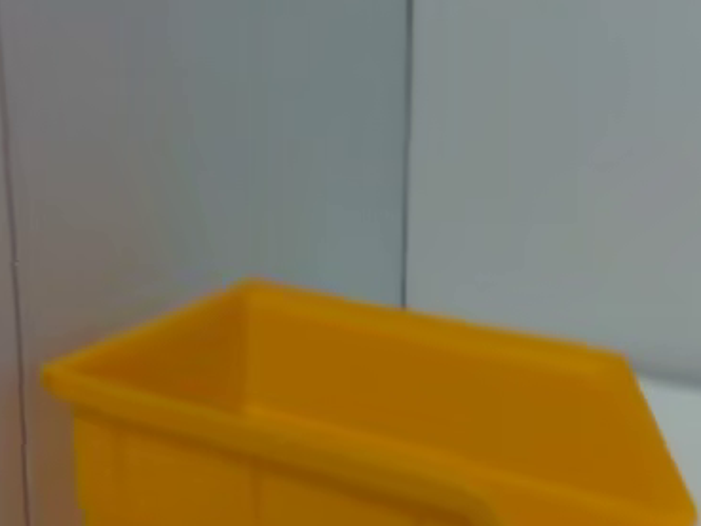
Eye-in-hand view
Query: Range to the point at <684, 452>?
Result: 66.1 cm.
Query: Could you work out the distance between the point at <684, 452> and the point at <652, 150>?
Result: 19.9 cm.
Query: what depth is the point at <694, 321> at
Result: 76.9 cm.
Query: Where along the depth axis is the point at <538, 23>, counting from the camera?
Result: 75.0 cm.
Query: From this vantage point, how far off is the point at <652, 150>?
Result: 74.7 cm.
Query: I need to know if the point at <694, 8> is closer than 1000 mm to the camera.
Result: Yes.
